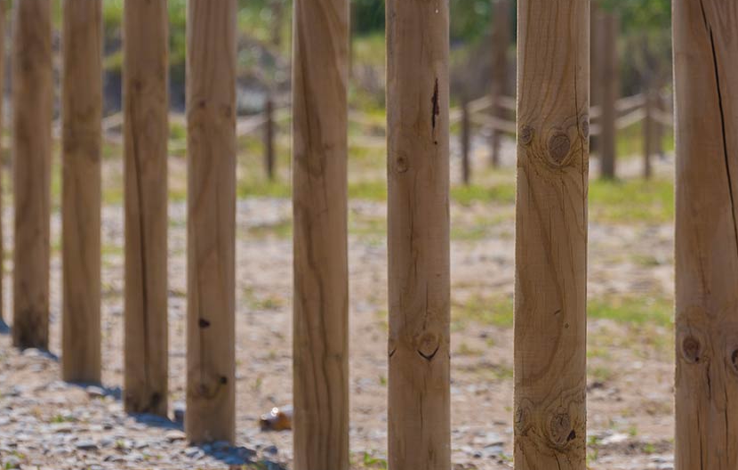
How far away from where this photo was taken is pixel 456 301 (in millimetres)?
16011

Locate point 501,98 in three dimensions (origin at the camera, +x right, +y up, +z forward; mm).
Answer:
(1469, 1518, 32475)

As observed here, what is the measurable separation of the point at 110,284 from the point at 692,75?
11.3 m

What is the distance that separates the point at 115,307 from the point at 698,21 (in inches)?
400

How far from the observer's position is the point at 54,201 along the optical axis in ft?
82.4

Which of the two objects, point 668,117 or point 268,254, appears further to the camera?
point 668,117

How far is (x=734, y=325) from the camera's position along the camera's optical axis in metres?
5.35

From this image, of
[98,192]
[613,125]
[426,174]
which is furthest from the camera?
[613,125]

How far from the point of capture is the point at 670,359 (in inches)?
502

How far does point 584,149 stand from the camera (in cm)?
621

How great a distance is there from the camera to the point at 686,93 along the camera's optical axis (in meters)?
5.29

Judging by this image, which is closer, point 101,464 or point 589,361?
point 101,464

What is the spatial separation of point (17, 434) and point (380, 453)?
1236 mm

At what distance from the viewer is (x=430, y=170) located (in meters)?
7.11

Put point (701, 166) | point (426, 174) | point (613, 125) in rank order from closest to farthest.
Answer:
point (701, 166), point (426, 174), point (613, 125)

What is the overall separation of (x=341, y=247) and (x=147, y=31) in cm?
237

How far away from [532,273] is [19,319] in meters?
6.58

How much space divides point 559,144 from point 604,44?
22.4 metres

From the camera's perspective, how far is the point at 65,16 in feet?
36.3

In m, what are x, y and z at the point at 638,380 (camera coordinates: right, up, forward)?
(1.12, -0.60, 12.10)

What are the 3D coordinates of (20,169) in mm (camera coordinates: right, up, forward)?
(-1455, 273, 12235)

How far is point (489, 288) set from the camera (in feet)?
55.5

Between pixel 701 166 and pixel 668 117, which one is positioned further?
pixel 668 117
